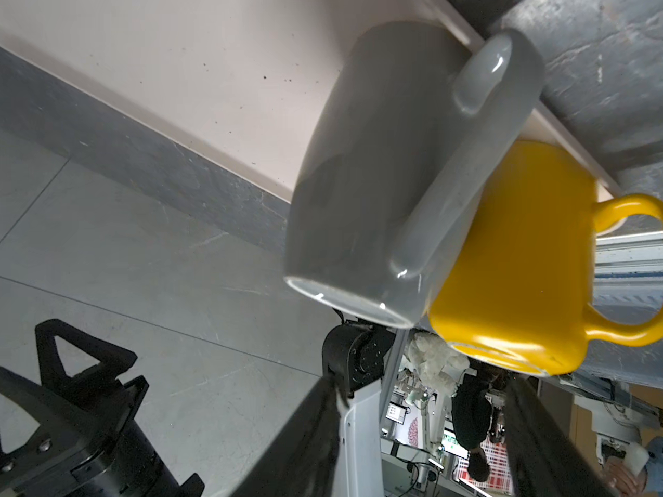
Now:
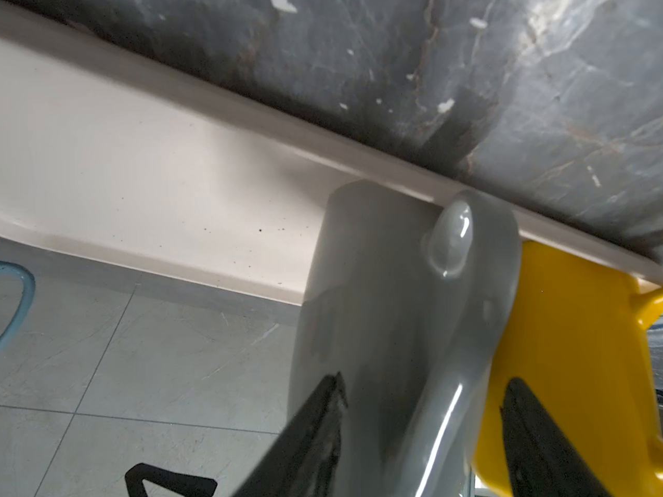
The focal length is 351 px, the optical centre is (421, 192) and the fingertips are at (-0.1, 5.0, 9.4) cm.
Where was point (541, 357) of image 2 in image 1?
[508, 239]
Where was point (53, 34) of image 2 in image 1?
out of view
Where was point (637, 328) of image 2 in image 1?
[592, 228]
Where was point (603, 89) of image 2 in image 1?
out of view
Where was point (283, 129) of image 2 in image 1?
out of view
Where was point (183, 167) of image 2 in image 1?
out of view
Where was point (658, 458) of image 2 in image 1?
[588, 318]
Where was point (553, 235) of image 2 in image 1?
[551, 120]
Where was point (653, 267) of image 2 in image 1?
[615, 186]
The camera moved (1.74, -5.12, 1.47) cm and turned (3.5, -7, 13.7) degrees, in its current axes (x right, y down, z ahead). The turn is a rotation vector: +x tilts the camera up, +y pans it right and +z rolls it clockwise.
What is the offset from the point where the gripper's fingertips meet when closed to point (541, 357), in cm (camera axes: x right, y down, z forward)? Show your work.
Same point in image 1: (508, 239)
Lens distortion: small
Without the rotation = (508, 239) rotated by (-3.5, 7, -13.7) degrees = (568, 235)
Disparity in y = 235 - 357 = -122 px
Pixels from centre = 235 - 192 = 43 px
Depth = (focal length · move down - pixels from centre · move ahead) / disparity = (351 · (-5.12) - 43 · 1.47) / (-122) = (-1797.12 - 63.21) / (-122) = -1860.33 / (-122) = 15.2 cm
Right of the camera ≈ 5.2 cm
Down from the camera ≈ 6.7 cm
Offset = (right, down, depth) - fingertips = (5.2, 6.7, 15.2) - (-0.1, 5.0, 9.4) = (5.3, 1.7, 5.8) cm
If I closed now, would that point be between the fingertips? no
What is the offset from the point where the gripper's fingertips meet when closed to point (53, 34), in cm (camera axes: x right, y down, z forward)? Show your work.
Same point in image 1: out of view, so can't triangulate
Depth ≈ 8.5 cm
Right of the camera ≈ -8.9 cm
Down from the camera ≈ -3.6 cm
Offset = (right, down, depth) - fingertips = (-8.9, -3.6, 8.5) - (-0.1, 5.0, 9.4) = (-8.8, -8.6, -0.9) cm
If I closed now, would that point be between the fingertips? no
